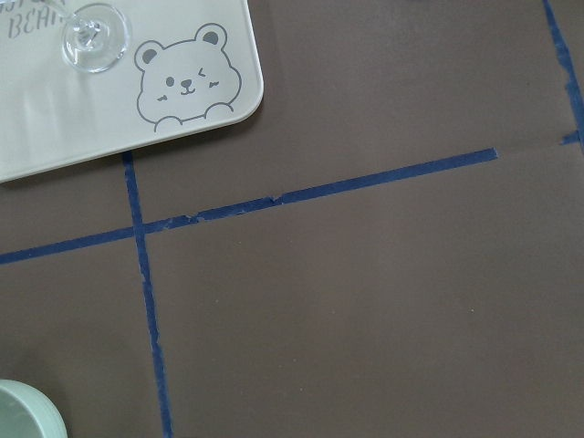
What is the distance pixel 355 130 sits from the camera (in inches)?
14.82

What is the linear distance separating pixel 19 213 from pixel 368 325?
1.153 feet

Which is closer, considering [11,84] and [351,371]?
[351,371]

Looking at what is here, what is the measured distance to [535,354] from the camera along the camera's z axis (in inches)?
13.42

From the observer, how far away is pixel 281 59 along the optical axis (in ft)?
1.28

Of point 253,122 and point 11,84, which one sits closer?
point 253,122

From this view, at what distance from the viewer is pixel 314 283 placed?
1.214ft

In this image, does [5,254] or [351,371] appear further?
[5,254]

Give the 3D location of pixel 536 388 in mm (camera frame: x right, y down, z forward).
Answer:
(196, 137, 339)

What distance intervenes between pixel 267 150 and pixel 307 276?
0.12 m

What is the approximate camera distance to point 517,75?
14.23 inches

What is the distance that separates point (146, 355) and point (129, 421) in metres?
0.06

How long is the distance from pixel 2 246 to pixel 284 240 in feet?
0.92

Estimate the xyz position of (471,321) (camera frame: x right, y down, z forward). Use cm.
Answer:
(14.8, 8.6, 35.0)

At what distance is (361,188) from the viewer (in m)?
0.37

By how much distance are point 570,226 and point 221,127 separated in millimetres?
312

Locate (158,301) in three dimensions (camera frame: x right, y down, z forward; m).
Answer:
(-0.124, 0.077, 0.388)

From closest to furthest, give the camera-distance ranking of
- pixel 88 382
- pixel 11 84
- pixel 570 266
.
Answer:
pixel 570 266
pixel 88 382
pixel 11 84

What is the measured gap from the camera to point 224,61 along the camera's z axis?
397 millimetres

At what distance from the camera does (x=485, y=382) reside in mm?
344

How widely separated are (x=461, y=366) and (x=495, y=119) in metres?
0.21

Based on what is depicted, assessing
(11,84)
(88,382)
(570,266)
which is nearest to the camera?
(570,266)

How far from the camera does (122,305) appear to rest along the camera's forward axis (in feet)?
1.29
